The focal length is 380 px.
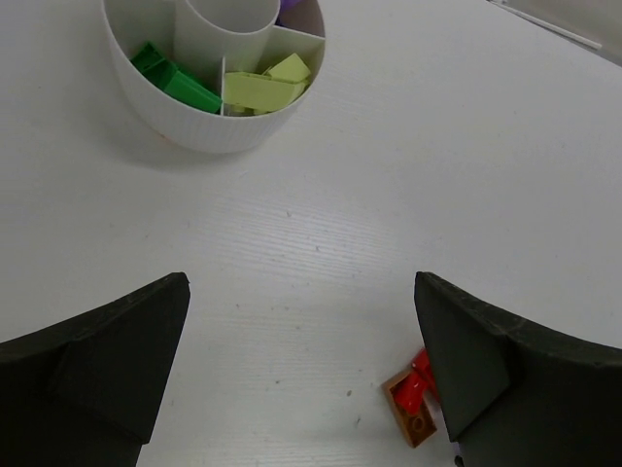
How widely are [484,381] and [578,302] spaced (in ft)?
1.629

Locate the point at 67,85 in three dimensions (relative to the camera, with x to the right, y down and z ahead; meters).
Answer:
(-0.193, -0.121, 0.295)

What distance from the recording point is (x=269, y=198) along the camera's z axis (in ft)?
1.135

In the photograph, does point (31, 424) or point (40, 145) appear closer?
point (31, 424)

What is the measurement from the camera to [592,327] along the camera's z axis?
0.486 m

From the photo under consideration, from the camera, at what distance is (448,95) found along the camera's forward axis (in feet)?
1.462

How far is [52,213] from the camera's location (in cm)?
28.0

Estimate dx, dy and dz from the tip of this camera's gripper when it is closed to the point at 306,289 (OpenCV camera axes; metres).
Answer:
(-0.001, 0.030, 0.198)

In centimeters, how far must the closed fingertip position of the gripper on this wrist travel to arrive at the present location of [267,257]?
19.1

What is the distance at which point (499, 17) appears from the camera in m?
0.500

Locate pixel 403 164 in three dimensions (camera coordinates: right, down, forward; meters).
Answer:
(0.096, -0.079, 0.407)

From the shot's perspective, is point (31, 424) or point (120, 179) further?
point (120, 179)

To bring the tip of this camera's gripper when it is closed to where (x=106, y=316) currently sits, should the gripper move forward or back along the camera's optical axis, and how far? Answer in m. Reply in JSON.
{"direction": "back", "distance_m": 0.052}

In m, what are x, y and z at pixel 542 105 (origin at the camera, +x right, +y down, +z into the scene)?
(0.309, -0.180, 0.509)

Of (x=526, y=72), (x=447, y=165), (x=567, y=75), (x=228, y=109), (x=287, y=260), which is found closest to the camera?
(x=228, y=109)

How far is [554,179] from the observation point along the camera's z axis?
497 millimetres

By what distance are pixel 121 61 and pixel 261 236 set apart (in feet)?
0.550

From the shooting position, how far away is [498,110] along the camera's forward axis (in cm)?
47.5

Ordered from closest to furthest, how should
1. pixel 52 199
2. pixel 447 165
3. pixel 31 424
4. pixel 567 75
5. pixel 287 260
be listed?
pixel 31 424, pixel 52 199, pixel 287 260, pixel 447 165, pixel 567 75

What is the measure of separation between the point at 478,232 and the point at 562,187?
16.7 centimetres

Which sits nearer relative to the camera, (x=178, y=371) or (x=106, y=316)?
(x=106, y=316)

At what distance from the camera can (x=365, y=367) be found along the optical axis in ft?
1.179

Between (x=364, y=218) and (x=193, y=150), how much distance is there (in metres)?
0.173

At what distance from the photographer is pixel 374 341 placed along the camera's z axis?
36.6 cm

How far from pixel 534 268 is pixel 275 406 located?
13.73 inches

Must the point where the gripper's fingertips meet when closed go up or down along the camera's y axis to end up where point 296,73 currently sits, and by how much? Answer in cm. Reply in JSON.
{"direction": "up", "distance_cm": 13.8}

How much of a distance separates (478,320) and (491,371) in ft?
0.040
